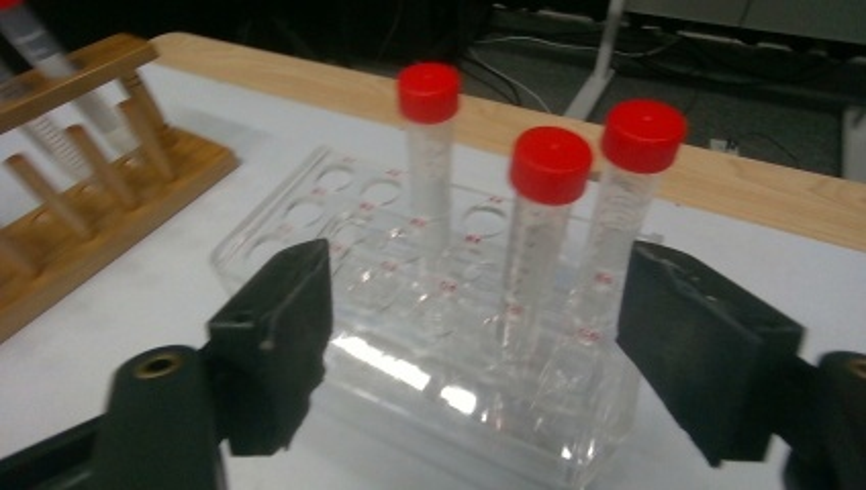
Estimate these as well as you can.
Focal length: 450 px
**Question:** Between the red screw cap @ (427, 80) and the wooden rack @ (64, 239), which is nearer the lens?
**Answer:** red screw cap

